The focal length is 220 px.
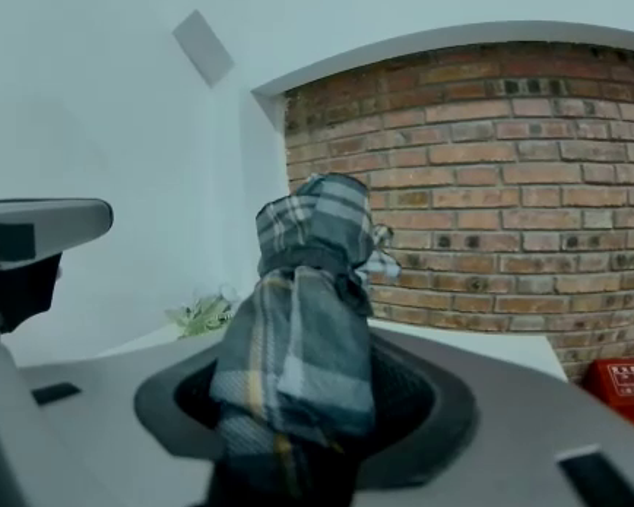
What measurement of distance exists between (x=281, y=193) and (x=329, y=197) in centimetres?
67.7

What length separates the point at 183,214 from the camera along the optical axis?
59.0 centimetres

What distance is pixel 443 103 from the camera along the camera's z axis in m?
0.469

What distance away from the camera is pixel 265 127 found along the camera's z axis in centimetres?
65.4

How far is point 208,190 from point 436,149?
70.6 cm

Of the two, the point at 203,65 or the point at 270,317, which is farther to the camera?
the point at 203,65

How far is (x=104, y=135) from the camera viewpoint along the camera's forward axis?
1.161ft

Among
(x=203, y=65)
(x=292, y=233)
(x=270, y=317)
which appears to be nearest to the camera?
(x=270, y=317)

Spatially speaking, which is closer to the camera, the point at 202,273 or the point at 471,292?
the point at 471,292

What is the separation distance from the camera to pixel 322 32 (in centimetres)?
41.4

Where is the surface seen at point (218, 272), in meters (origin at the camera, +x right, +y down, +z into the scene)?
(-0.340, 0.072, 0.727)

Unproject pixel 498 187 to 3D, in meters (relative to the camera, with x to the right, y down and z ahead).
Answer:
(0.474, -0.153, 0.467)

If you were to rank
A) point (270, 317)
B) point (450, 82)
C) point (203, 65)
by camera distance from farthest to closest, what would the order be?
point (203, 65) > point (450, 82) > point (270, 317)

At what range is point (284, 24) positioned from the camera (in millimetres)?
447

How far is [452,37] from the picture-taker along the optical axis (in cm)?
32.9

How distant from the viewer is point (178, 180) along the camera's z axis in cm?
56.3

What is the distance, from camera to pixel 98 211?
107mm

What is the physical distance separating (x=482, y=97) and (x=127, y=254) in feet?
3.345

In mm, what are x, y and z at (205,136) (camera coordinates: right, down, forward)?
(-373, -381, 613)

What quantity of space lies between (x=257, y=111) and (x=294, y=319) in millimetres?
744

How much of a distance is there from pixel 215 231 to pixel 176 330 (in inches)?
13.95

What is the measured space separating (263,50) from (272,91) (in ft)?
0.453

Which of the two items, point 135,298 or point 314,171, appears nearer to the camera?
point 135,298
